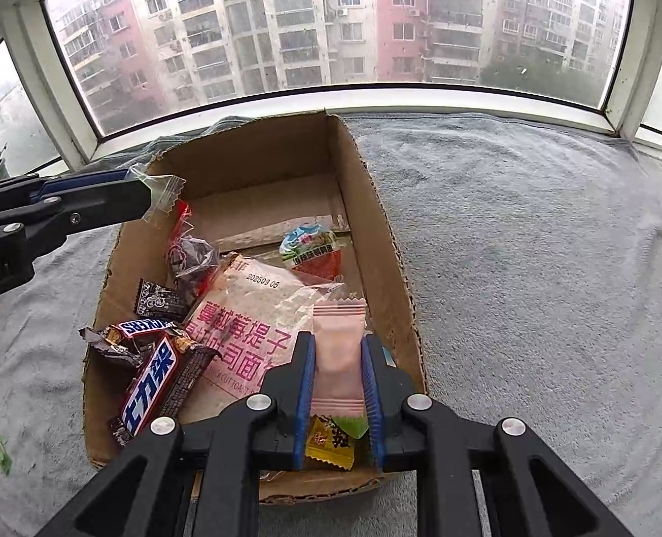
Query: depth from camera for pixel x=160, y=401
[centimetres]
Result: around 11.8 centimetres
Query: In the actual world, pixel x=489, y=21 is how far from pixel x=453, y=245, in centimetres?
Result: around 30.4 centimetres
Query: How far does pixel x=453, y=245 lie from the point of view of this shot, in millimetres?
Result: around 224 millimetres
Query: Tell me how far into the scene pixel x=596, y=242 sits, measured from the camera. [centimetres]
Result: around 21.0 centimetres
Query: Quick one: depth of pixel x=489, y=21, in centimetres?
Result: around 25.6 centimetres
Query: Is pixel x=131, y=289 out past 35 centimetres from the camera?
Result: no
